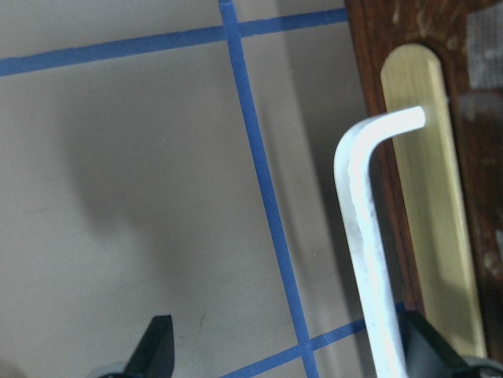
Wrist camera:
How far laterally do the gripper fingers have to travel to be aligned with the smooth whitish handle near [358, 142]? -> For the smooth whitish handle near [358, 142]: 2.4 centimetres to the right.
